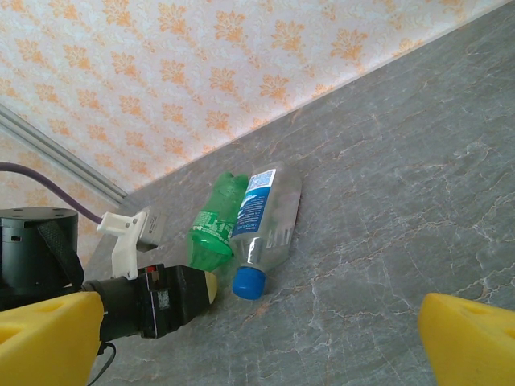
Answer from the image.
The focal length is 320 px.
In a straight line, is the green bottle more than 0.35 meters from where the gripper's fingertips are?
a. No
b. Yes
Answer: a. No
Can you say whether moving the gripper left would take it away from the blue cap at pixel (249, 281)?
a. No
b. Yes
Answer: a. No
